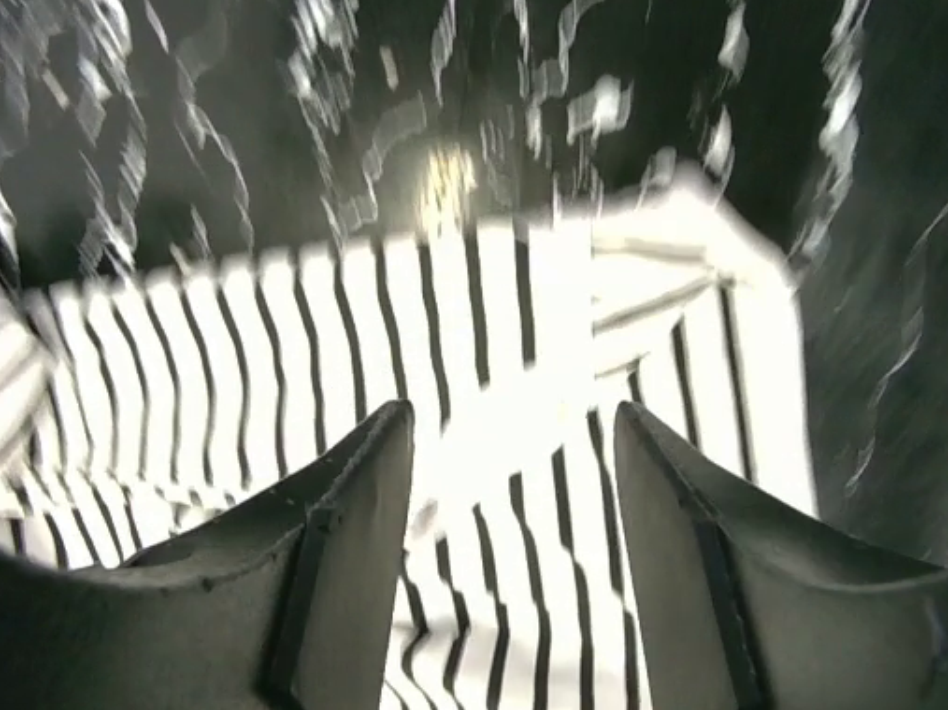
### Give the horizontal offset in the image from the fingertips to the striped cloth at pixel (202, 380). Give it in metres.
Maybe 0.140 m left.

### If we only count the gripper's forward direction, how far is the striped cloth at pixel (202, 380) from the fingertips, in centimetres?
Approx. 11.0 cm.

